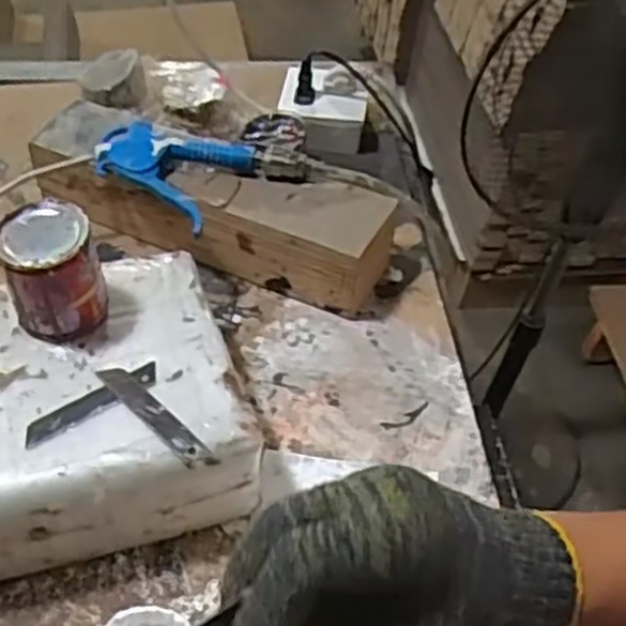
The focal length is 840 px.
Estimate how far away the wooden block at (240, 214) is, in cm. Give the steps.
Endpoints: (29, 149), (389, 263)
Physical size ≈ 34.1 cm
Size in pixels = √((389 − 29)² + (263 − 149)²) = 378 px
Distance = focal length × physical size ÷ size in pixels = 840 × 34.1 ÷ 378 = 75.8 cm
